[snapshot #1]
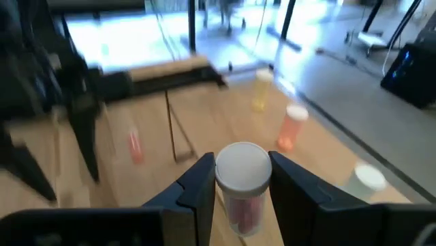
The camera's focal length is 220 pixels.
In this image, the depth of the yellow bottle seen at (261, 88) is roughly 0.3m.
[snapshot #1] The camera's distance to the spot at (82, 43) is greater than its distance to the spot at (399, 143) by 0.8m.
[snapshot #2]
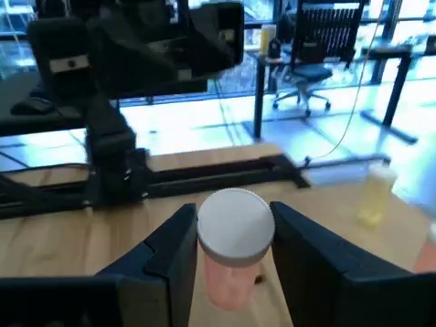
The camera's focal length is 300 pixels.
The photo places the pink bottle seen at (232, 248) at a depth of 0.1m.
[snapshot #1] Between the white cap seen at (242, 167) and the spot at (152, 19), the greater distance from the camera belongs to the spot at (152, 19).
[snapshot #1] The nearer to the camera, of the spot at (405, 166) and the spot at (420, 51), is the spot at (405, 166).
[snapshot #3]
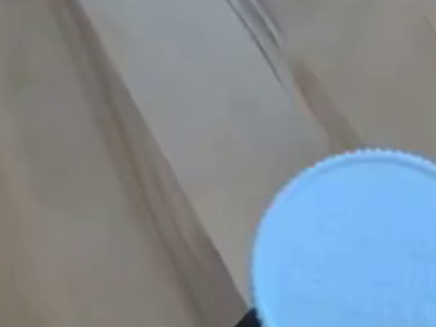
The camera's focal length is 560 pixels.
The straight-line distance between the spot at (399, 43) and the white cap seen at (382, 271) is 0.1m.
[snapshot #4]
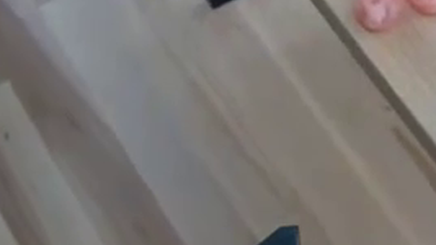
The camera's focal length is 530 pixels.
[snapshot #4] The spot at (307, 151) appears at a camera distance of 0.4m.
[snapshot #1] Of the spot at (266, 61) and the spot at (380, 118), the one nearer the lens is the spot at (380, 118).
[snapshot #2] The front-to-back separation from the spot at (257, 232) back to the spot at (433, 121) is 3.1m.
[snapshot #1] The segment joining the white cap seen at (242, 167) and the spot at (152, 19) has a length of 3.7m.
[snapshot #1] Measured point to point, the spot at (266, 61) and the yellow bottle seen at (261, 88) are 2.4m apart.
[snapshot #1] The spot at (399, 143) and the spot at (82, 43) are 3.4m apart.
